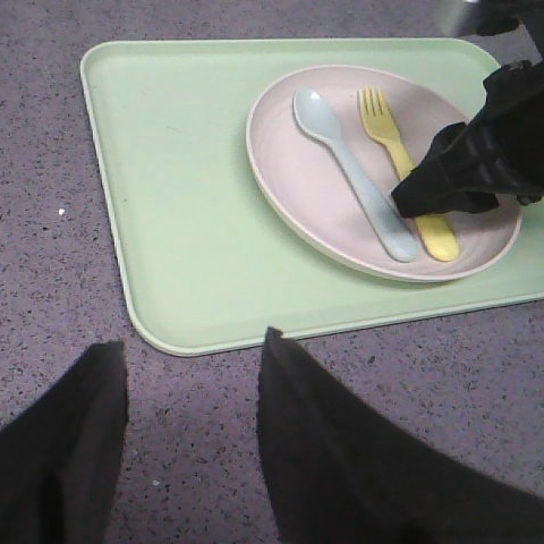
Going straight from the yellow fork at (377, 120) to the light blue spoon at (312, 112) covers 0.056 meters.
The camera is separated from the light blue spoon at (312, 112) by 0.427 meters.
